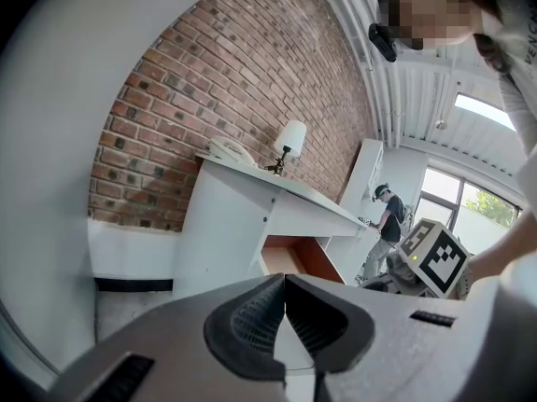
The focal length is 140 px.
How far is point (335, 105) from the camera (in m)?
1.091
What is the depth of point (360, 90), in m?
1.315
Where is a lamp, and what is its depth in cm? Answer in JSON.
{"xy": [290, 142], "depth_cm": 69.1}
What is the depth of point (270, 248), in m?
0.444
